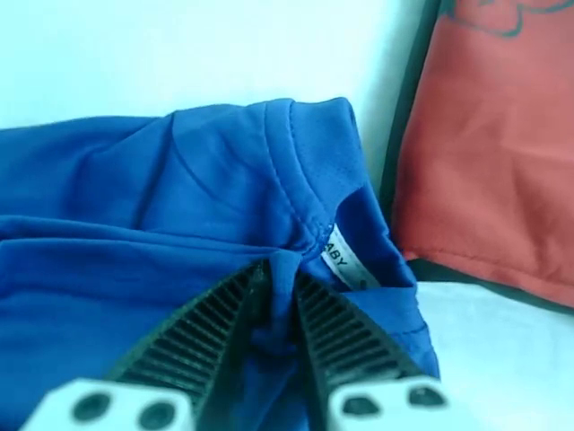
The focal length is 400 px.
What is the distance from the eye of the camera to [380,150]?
0.157 m

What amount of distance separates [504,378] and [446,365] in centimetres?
2.1

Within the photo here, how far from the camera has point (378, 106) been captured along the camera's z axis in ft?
0.528

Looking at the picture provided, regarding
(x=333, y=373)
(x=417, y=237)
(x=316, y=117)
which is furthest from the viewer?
(x=316, y=117)

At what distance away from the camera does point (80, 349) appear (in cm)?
12.2

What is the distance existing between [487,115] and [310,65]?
0.073 m

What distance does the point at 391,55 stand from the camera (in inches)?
6.56

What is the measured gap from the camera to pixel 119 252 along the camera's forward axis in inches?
5.03

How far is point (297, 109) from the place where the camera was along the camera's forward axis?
0.450 ft

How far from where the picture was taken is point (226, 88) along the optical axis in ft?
0.515

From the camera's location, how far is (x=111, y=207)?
138 millimetres

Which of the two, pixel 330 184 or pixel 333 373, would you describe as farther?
pixel 330 184

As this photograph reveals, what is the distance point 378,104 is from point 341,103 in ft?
0.102

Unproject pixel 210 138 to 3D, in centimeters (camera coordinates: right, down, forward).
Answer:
(-2.9, -2.6, 13.8)

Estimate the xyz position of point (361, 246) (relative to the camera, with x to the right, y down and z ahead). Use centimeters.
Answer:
(2.1, 1.0, 13.0)

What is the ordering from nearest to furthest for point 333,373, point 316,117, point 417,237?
1. point 333,373
2. point 417,237
3. point 316,117

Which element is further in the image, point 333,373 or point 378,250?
point 378,250

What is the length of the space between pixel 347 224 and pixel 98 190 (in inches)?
3.37

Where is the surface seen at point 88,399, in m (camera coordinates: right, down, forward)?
(-0.036, 0.032, 0.070)

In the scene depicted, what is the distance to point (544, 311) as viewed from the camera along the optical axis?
5.83 inches

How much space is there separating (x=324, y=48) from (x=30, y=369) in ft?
0.497

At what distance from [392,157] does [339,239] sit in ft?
0.125

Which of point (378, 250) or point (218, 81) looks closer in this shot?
point (378, 250)
